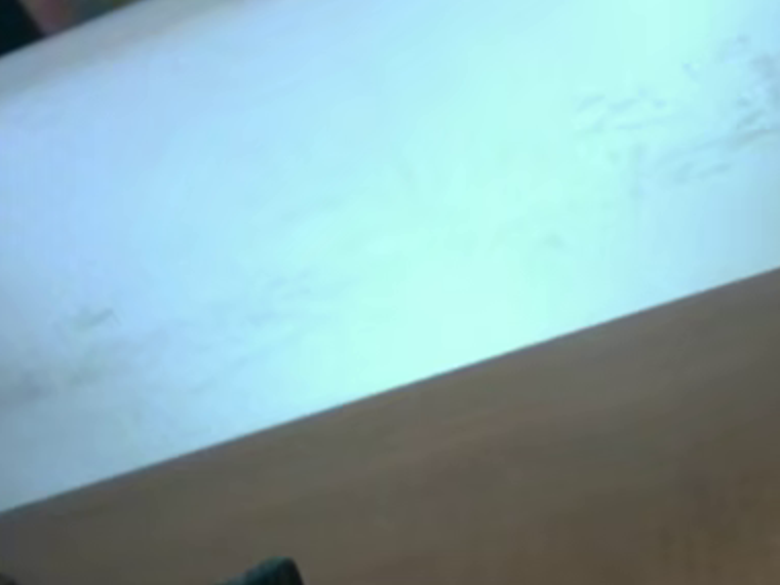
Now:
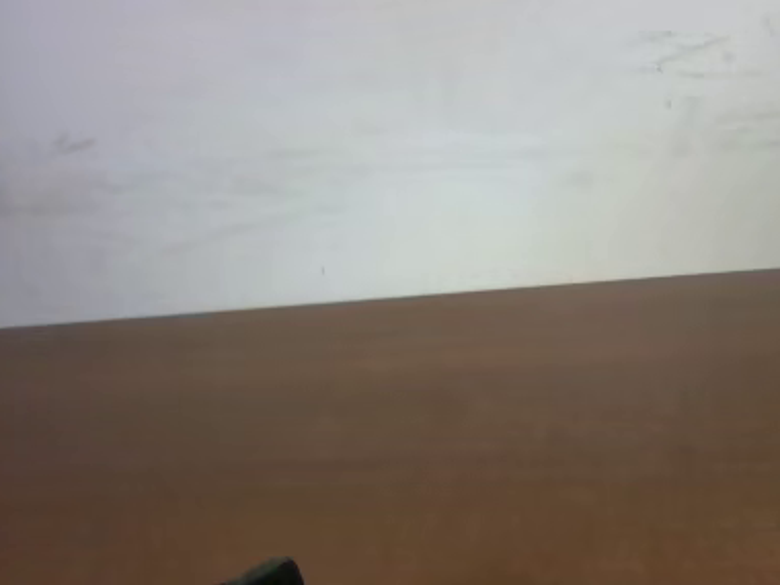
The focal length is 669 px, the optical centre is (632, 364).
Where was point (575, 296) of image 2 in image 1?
[572, 346]
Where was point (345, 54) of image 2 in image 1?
[314, 182]
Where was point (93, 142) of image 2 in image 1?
[109, 311]
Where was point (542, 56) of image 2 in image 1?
[491, 142]
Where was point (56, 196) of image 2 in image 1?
[87, 365]
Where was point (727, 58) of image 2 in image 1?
[658, 104]
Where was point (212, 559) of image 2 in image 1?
out of view
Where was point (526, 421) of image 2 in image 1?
[555, 483]
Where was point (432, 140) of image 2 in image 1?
[409, 238]
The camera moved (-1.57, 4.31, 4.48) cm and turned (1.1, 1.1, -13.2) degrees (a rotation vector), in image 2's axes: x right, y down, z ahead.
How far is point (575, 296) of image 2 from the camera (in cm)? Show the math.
Match in image 1: (572, 346)
Lens distortion: small
Corrected for the turn = (572, 346) rotated by (-1.1, -1.1, 13.2) degrees = (563, 344)
Disparity in y = 344 - 296 = 48 px
Pixels from centre = 344 - 364 = -20 px
Depth = (focal length · move down - pixels from centre · move ahead) / disparity = (669 · 4.31 - (-20) · 4.48) / 48 = (2883.39 - (-89.6)) / 48 = 2972.99 / 48 = 61.9 cm
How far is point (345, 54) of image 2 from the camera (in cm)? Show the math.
Match in image 1: (314, 182)
Lens distortion: small
Corrected for the turn = (314, 182) rotated by (-1.1, -1.1, 13.2) degrees = (349, 125)
Disparity in y = 125 - 54 = 71 px
Pixels from centre = 125 - 364 = -239 px
Depth = (focal length · move down - pixels from centre · move ahead) / disparity = (669 · 4.31 - (-239) · 4.48) / 71 = (2883.39 - (-1070.72)) / 71 = 3954.11 / 71 = 55.7 cm
